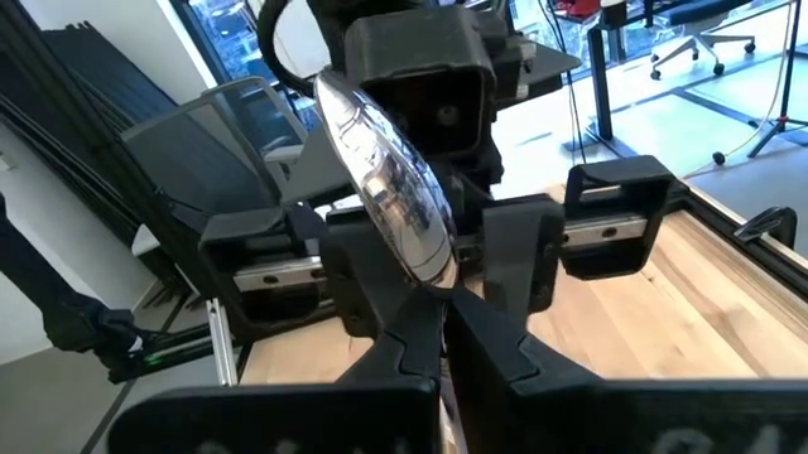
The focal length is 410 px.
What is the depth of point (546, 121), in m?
3.07
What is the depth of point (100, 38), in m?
2.64
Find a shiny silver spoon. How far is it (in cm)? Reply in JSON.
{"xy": [394, 180], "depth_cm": 8.9}
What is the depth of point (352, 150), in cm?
8.9
